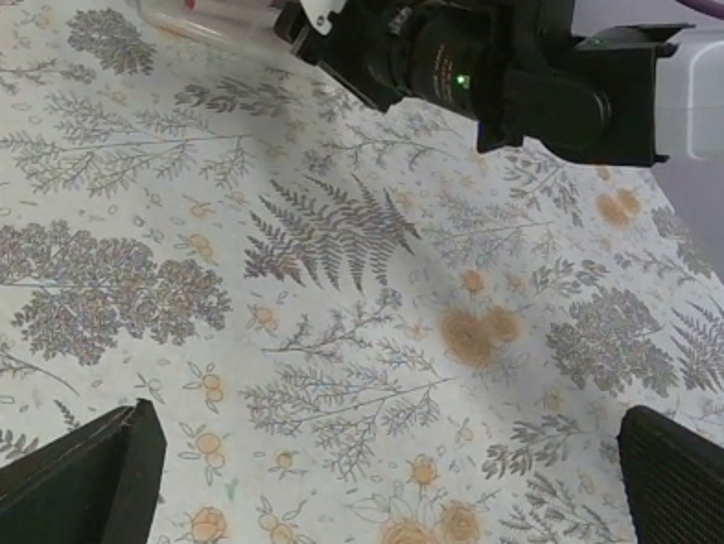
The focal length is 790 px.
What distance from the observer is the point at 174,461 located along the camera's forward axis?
1.308ft

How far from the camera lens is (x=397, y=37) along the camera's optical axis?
0.46 metres

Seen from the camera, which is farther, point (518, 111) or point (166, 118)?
point (166, 118)

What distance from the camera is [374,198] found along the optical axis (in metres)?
0.59

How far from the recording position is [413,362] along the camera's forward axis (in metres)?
0.52

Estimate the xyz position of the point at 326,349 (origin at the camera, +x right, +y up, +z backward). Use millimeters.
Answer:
(-21, -48, -488)

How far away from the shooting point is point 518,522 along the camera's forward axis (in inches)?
18.95

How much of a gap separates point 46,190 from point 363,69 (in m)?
0.20

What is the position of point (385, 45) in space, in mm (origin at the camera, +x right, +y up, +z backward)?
(14, 130, -462)

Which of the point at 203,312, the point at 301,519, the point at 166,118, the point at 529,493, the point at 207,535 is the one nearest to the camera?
the point at 207,535

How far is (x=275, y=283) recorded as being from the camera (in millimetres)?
499

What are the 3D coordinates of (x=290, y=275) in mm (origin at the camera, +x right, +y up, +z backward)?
(-45, -3, -508)

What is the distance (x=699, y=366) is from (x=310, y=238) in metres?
0.37

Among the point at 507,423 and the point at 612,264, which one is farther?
the point at 612,264

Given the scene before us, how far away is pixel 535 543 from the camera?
47.9 centimetres

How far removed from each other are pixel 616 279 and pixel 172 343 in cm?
41.8

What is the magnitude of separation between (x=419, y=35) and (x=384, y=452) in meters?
0.24

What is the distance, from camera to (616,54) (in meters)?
0.37

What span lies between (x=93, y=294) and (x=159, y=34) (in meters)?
0.23

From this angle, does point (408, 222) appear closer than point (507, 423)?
No

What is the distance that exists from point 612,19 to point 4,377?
2.683 ft

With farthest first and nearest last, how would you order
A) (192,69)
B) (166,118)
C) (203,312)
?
(192,69), (166,118), (203,312)

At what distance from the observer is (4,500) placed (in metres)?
0.10
